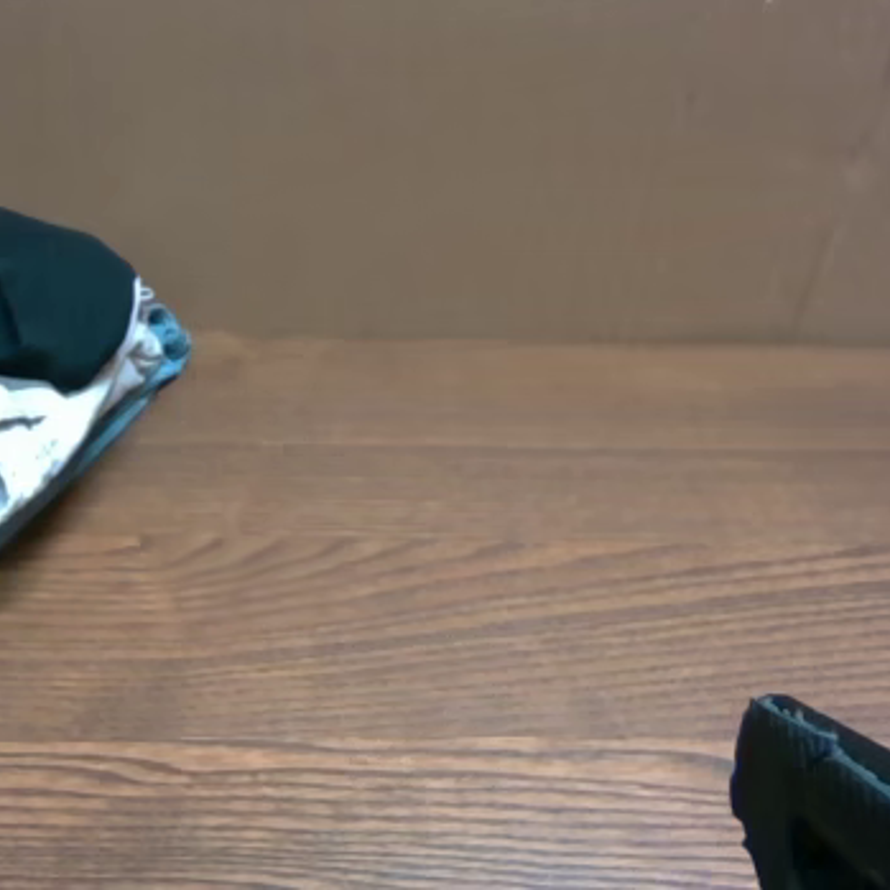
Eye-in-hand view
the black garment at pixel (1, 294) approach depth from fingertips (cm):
30.5
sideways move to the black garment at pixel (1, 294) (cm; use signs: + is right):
-16.2
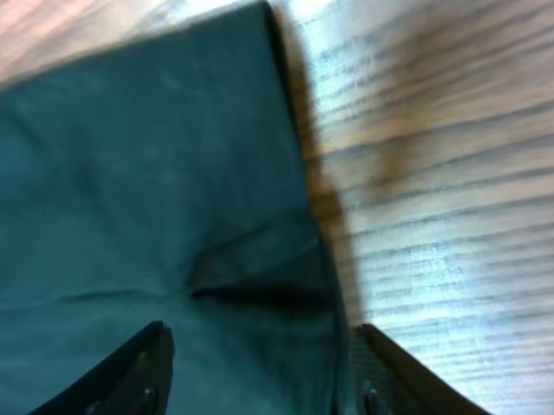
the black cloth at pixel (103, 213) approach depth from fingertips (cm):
5.1
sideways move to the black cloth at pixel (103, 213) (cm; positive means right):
-5.8
